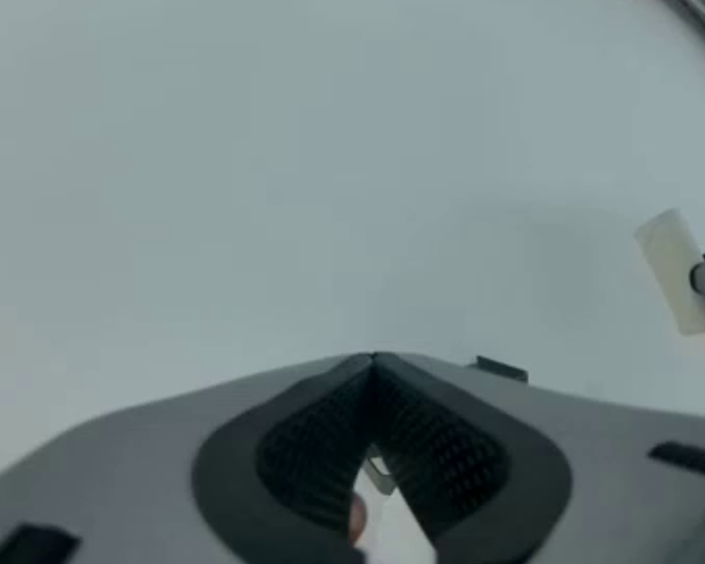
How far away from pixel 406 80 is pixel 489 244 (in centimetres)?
24.4

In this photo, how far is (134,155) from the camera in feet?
0.89

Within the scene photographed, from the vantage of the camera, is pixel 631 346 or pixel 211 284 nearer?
pixel 211 284

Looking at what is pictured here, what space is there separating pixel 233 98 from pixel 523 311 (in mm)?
445

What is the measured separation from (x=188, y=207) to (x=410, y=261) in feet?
0.80

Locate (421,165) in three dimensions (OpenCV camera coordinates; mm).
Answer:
(84, -139, 353)

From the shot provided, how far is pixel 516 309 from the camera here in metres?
0.39

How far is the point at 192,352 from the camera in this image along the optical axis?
11.64 inches

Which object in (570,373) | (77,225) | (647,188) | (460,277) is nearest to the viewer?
(77,225)

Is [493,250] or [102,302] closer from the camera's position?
[102,302]

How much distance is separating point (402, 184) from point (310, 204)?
0.11 metres

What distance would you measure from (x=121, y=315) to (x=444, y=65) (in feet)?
1.66

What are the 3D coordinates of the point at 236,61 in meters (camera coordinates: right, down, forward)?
(-0.142, -0.250, 0.294)

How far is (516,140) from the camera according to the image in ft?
1.29

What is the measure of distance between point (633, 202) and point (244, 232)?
687 mm

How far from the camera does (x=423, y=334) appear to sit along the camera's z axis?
35.4cm

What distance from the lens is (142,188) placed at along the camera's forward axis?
0.28 m

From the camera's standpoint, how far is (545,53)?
0.43 metres

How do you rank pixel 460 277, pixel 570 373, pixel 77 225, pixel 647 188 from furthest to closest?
1. pixel 647 188
2. pixel 570 373
3. pixel 460 277
4. pixel 77 225

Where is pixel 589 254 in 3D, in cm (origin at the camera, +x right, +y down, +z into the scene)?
(37.8, -2.5, 43.0)

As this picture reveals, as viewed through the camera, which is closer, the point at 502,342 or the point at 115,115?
the point at 115,115

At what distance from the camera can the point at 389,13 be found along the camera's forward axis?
0.34 meters

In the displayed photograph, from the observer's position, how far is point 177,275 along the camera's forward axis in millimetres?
290
